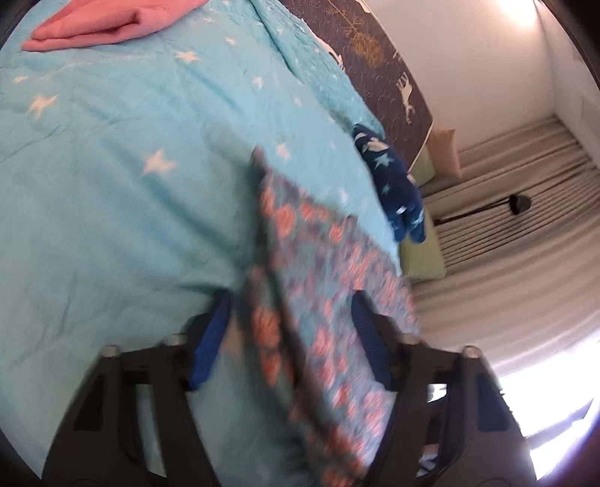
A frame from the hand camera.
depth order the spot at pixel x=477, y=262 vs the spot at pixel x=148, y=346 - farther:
The spot at pixel x=477, y=262
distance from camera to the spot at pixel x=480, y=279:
102 cm
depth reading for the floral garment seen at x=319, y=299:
15 cm
